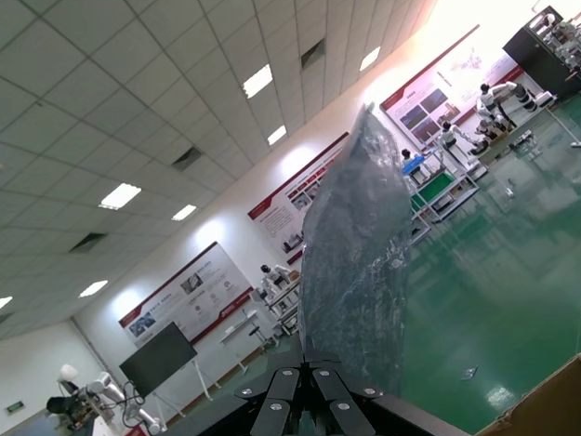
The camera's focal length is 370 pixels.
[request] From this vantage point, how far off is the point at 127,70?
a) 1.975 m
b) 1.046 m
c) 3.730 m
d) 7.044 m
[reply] c)
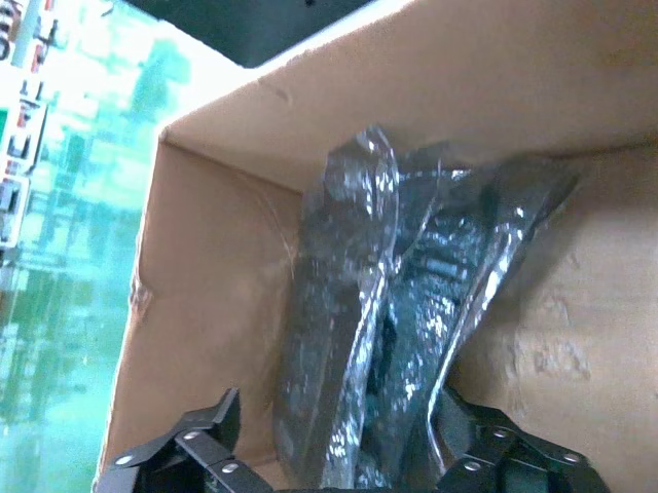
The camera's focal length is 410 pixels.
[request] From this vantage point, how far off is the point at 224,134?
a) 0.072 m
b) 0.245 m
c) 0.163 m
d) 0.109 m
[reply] b)
